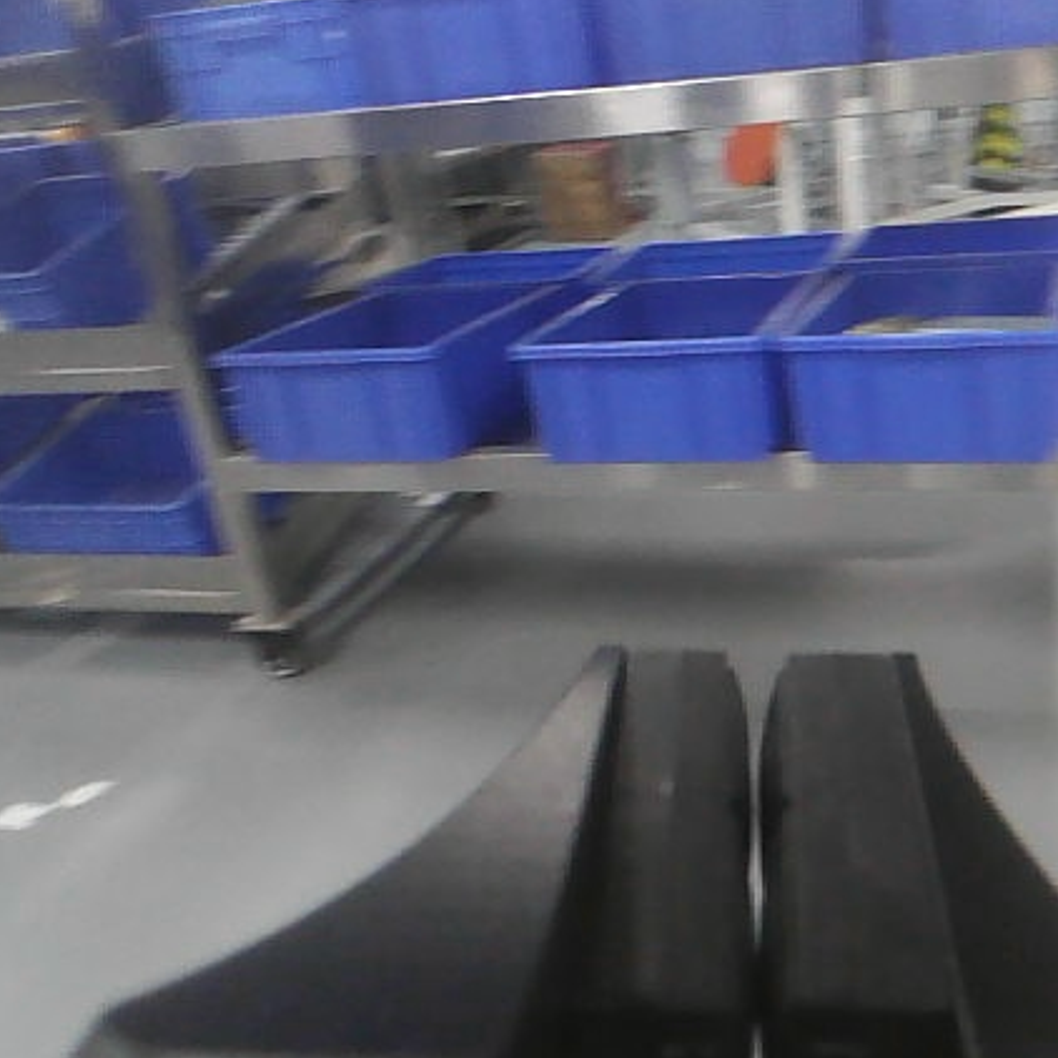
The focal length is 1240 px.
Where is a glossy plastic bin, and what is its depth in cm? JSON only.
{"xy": [655, 374], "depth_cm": 161.7}
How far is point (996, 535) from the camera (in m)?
2.255
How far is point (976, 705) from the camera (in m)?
1.806
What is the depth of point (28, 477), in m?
2.376
